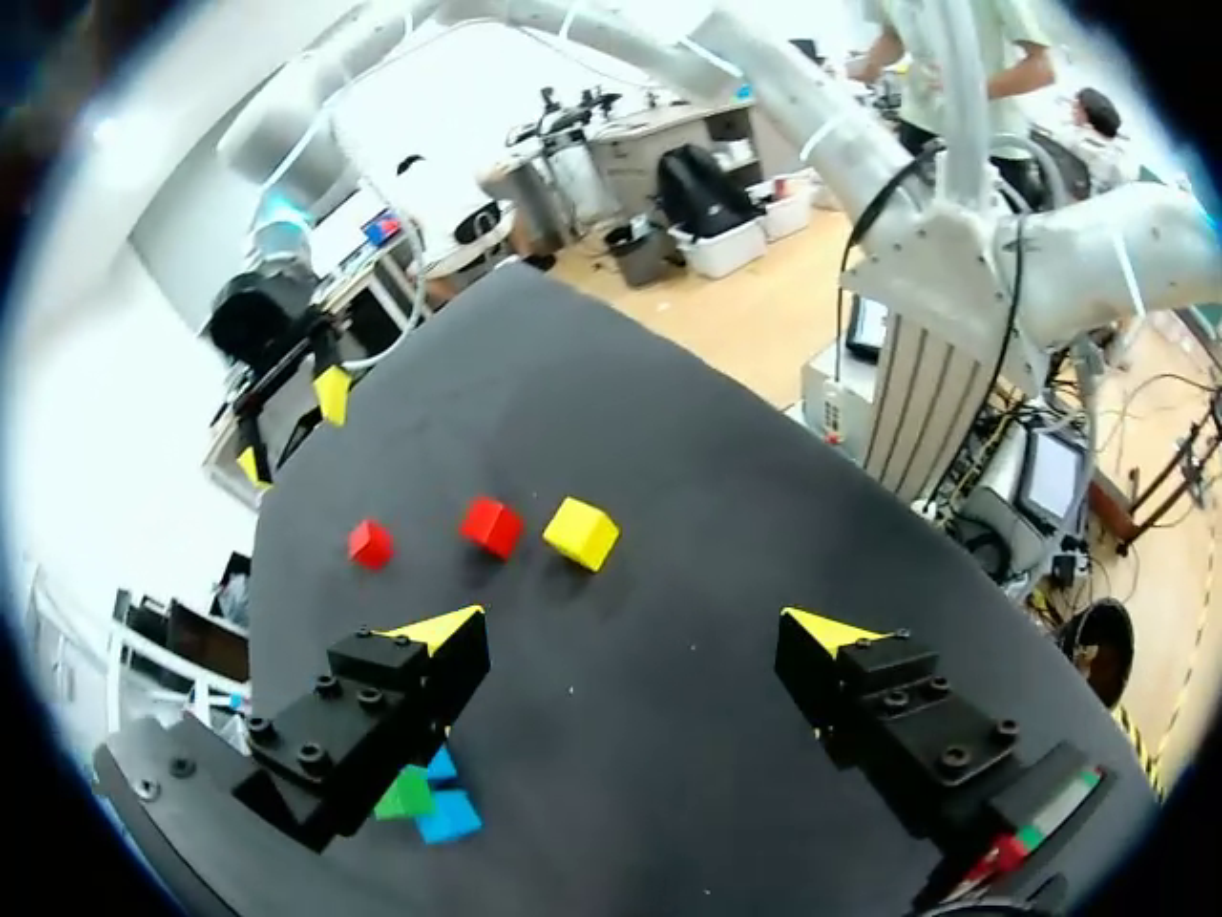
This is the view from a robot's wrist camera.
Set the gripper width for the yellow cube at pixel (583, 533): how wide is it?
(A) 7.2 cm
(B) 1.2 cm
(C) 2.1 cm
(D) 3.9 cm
D

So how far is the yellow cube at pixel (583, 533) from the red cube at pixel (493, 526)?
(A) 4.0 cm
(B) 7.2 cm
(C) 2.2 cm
B

